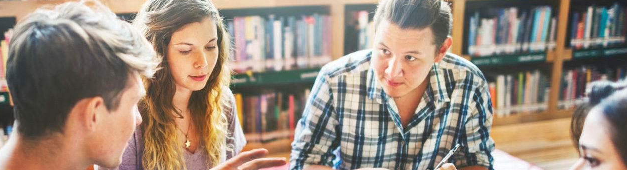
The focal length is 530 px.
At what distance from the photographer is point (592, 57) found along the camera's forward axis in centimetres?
367

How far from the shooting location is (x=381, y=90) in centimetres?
155

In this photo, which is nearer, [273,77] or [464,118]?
[464,118]

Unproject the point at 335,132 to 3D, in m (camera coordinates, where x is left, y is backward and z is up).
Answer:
(-0.07, -1.64, -0.15)

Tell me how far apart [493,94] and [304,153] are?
6.83ft

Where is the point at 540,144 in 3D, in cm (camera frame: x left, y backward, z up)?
(-131, -305, -34)

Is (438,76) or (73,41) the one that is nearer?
(73,41)

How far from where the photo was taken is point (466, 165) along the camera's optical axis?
164cm

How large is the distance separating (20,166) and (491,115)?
129 cm

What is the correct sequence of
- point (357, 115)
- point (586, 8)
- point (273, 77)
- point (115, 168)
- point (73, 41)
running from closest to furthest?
point (73, 41), point (115, 168), point (357, 115), point (273, 77), point (586, 8)

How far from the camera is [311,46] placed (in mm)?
2816

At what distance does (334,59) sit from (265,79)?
0.41 meters

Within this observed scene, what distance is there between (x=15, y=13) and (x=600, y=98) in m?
2.25

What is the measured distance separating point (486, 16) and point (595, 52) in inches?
31.5

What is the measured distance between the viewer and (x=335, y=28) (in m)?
2.79

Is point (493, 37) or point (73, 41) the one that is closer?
point (73, 41)

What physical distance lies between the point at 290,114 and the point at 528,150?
52.6 inches

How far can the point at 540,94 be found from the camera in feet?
11.4

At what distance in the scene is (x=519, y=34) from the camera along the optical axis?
327 cm

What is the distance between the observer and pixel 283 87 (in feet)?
9.89

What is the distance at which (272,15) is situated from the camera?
2.80 metres

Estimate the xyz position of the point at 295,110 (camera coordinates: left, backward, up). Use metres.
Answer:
(0.10, -2.90, -0.14)

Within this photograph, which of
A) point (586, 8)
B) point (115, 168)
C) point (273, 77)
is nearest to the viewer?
point (115, 168)
